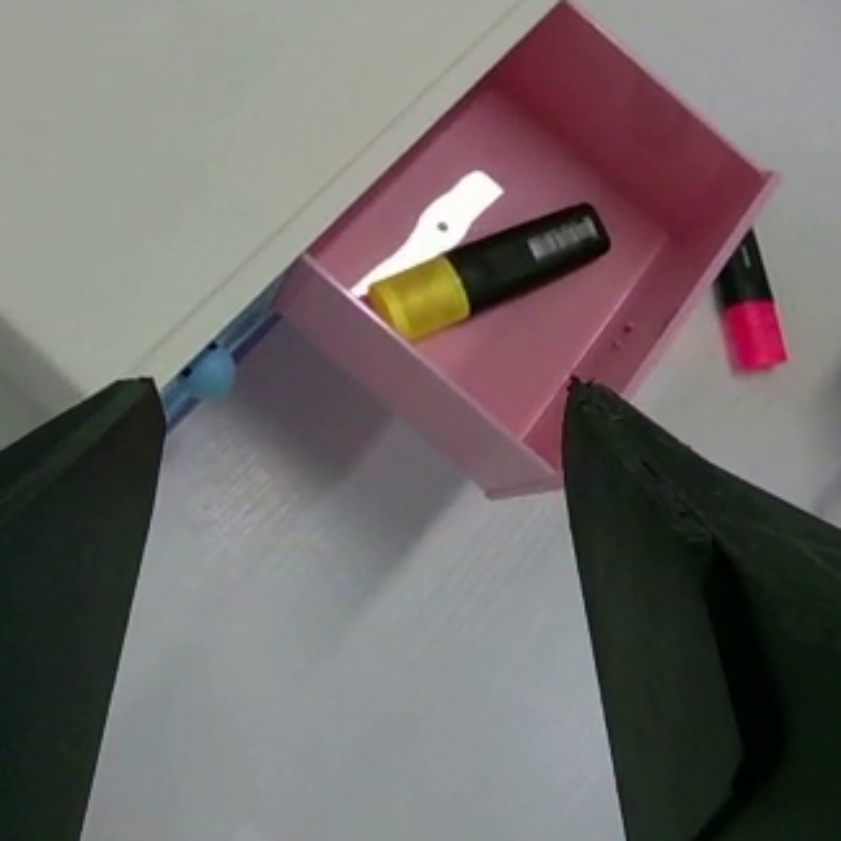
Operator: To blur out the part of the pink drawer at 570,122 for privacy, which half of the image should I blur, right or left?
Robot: right
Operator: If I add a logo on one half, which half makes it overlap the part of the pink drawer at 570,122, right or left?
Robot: right
